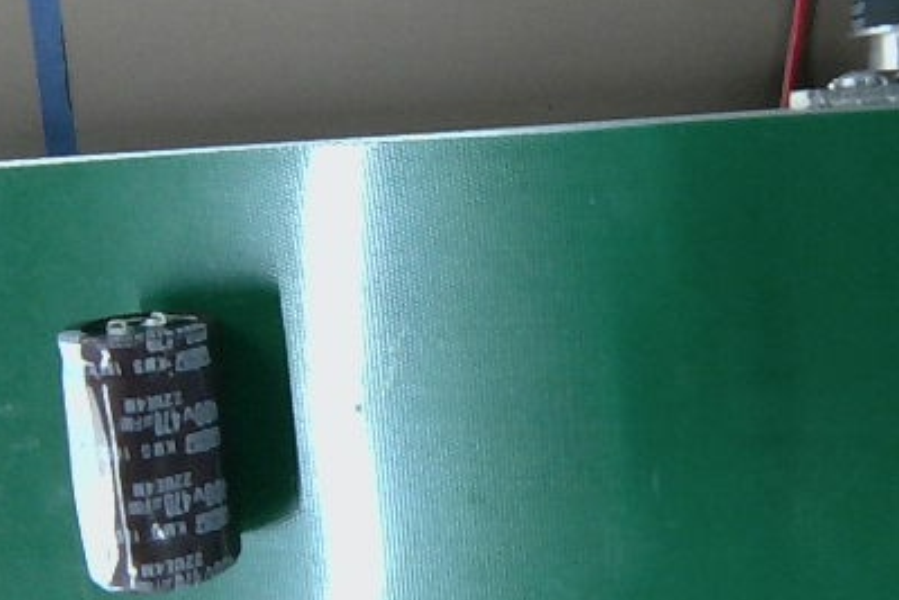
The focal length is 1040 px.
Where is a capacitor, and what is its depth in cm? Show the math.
Location: (153, 455)
Edge pixels: (69, 463), (221, 443)
Size in pixels = sqrt((221 - 69)^2 + (463 - 443)^2) = 153 px
True size: about 3.0 cm
Depth = focal length * true size / size in pixels = 1040 * 3.0 / 153 = 20.4 cm
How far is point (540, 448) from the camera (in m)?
0.21
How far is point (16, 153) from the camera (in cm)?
30.2
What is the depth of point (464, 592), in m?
0.22
